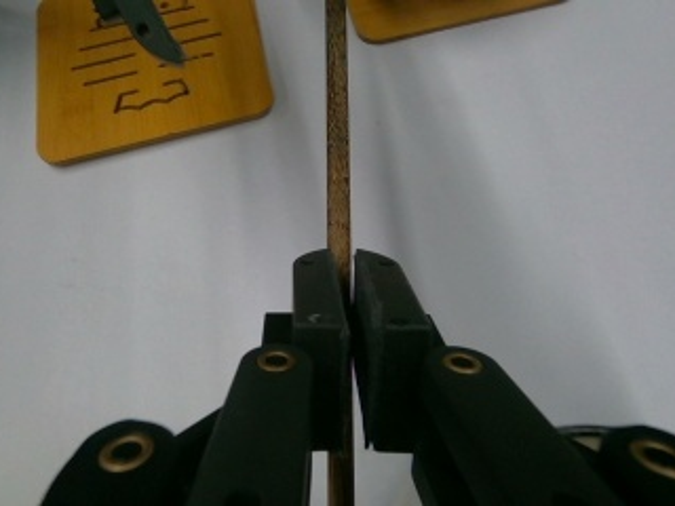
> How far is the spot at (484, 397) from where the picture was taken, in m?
The spot at (484, 397) has a depth from the camera of 0.063 m.
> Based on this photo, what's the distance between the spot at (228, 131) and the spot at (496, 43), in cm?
The real-world distance between the spot at (228, 131) and the spot at (496, 43) is approximately 17.1 cm.
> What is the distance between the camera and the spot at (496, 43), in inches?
The camera sees the spot at (496, 43) at a depth of 11.3 in.
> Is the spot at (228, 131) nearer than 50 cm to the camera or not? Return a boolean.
True
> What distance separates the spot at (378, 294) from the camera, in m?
Along the camera's viewing axis, the spot at (378, 294) is 0.084 m out.
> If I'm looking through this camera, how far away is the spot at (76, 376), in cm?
The spot at (76, 376) is at a depth of 20.9 cm.
